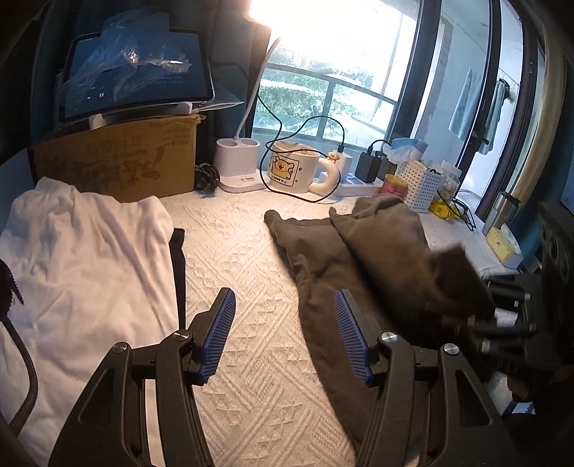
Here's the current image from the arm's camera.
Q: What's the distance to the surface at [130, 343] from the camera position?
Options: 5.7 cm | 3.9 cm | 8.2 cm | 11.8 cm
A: 11.8 cm
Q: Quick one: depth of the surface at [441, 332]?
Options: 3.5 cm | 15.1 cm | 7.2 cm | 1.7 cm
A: 15.1 cm
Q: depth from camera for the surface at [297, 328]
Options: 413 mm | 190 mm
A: 190 mm
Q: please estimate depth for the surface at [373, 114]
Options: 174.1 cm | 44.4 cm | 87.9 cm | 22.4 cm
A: 174.1 cm
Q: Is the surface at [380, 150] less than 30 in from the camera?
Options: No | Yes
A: Yes
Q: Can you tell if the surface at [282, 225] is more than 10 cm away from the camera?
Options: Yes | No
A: Yes
